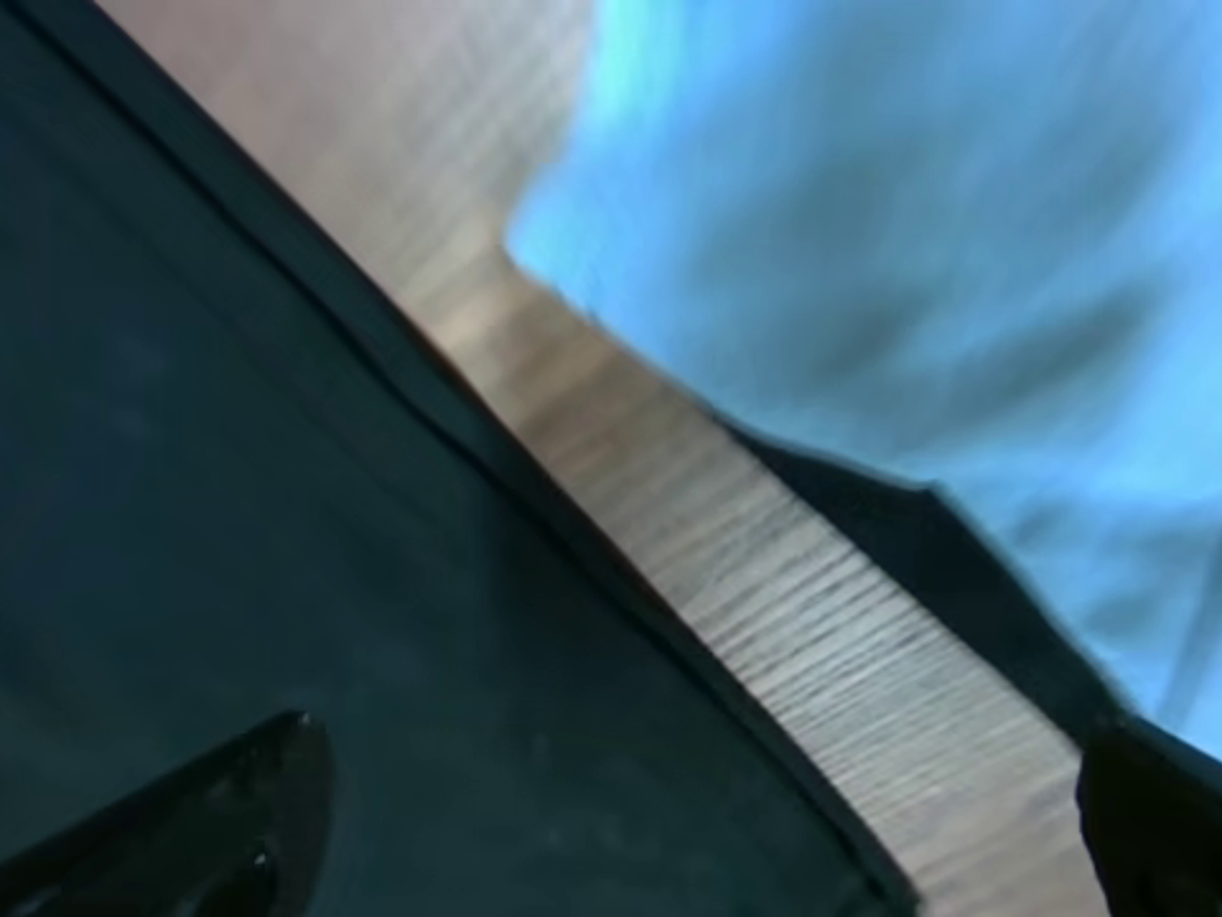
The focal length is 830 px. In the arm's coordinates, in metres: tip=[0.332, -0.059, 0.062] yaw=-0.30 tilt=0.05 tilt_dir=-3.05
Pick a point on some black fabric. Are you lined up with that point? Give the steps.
Black fabric: pixel (902, 526)
Spot straight below the gripper: (726, 476)
Error right in the picture ≈ 0.034 m
Error up in the picture ≈ -0.007 m
Picture right, in the arm's axes = (cos(yaw), sin(yaw)) = (cos(-0.30), sin(-0.30)) = (0.955, -0.296)
Picture up, in the arm's axes = (-sin(yaw), cos(yaw)) = (0.296, 0.955)
Move = error right × picture right + error up × picture up = 0.034 × (0.955, -0.296) + (-0.007) × (0.296, 0.955) = (0.030, -0.017) m
Goal = tip + move = (0.332, -0.059) + (0.030, -0.017) = (0.362, -0.076) m
Distance to move = √(0.030² + (-0.017)²) = 0.034 m
Lined up (within 0.02 m)? 0.034 ≥ 0.02, so no
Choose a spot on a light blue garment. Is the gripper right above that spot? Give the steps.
Light blue garment: pixel (1078, 255)
Spot straight below the gripper: (726, 476)
Error right in the picture ≈ 0.054 m
Error up in the picture ≈ 0.046 m
Picture right, in the arm's axes = (cos(yaw), sin(yaw)) = (cos(-0.30), sin(-0.30)) = (0.955, -0.296)
Picture up, in the arm's axes = (-sin(yaw), cos(yaw)) = (0.296, 0.955)
Move = error right × picture right + error up × picture up = 0.054 × (0.955, -0.296) + 0.046 × (0.296, 0.955) = (0.065, 0.028) m
Goal = tip + move = (0.332, -0.059) + (0.065, 0.028) = (0.397, -0.031) m
Distance to move = √(0.065² + 0.028²) = 0.071 m
Lined up (within 0.02 m)? 0.071 ≥ 0.02, so no
